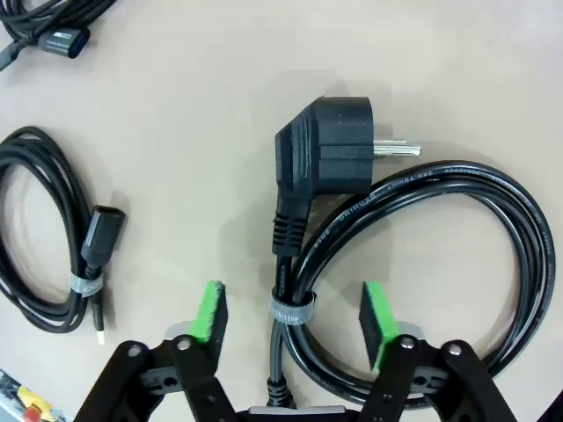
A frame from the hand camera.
Prompt: The surface at (x=464, y=353) vs the surface at (x=403, y=305), which is nearer the lens?
Response: The surface at (x=464, y=353)

Prompt: Which of the surface at (x=404, y=176) and the surface at (x=170, y=185) is at the front, depth-wise?
Response: The surface at (x=404, y=176)

Prompt: Which is more close to camera, the surface at (x=252, y=229) or the surface at (x=382, y=82)?
Response: The surface at (x=382, y=82)

Prompt: Is the grey strap at (x=290, y=308) or the surface at (x=310, y=150) the nearer one?
Response: The surface at (x=310, y=150)

Prompt: Judging from the image, how far is the surface at (x=252, y=229) from the grey strap at (x=290, y=308)?
Response: 1.6 in

Prompt: How far is it from the surface at (x=382, y=82) over to the surface at (x=170, y=185)?
Response: 4.3 in

Prompt: How much distance lies between the surface at (x=464, y=353) and the surface at (x=403, y=305), point to point?
Response: 2.4 in

